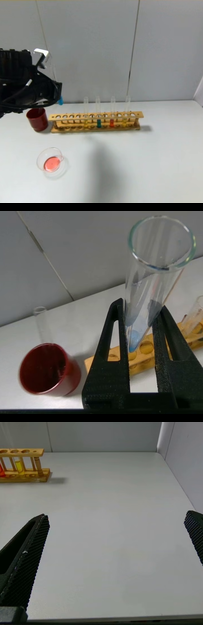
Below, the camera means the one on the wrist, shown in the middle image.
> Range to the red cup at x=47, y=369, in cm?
The camera is 36.6 centimeters from the red cup at x=47, y=369.
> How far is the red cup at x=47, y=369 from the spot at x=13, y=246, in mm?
It comes to 229 millimeters.
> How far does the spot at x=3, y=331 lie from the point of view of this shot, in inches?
Somewhere near 18.7 inches.
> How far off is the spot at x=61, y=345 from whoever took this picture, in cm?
The depth is 41.8 centimeters.
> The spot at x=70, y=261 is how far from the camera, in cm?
I'd say 37.7 centimeters.
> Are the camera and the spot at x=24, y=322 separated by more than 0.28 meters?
yes
